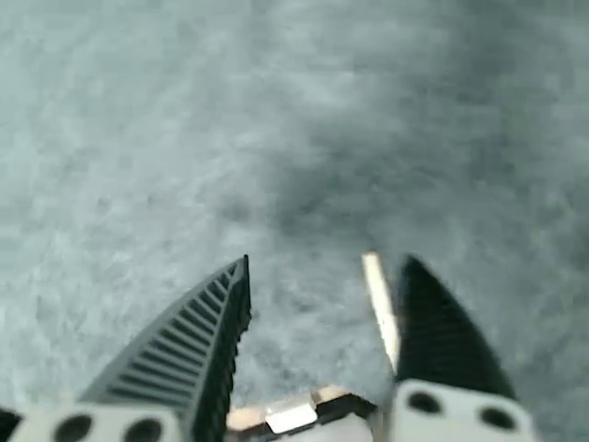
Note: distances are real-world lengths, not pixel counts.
the spot at (74, 190) to the spot at (324, 214) dist: 3 in
viewer distance to the spot at (324, 214): 6 in
nearer to lens (the spot at (74, 190) / the spot at (548, 408)): the spot at (74, 190)
distance the spot at (284, 228) to the spot at (548, 408): 6 in
camera-to-spot at (569, 15) distance: 5 in
depth at the spot at (284, 228): 6 in
the spot at (259, 162) range from camera: 5 in
distance camera to the spot at (522, 176): 5 in
